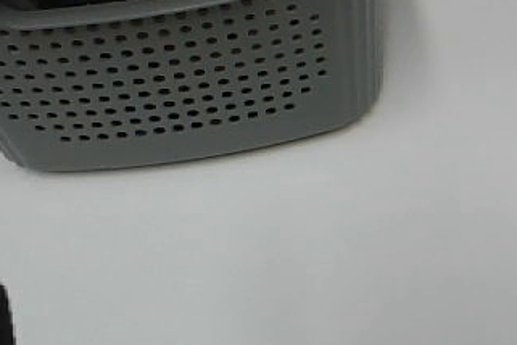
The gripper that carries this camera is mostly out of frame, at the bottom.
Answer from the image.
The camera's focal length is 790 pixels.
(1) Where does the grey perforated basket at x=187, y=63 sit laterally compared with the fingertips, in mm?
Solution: Left 65 millimeters.
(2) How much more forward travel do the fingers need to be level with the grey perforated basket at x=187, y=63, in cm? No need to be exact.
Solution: About 27 centimeters.
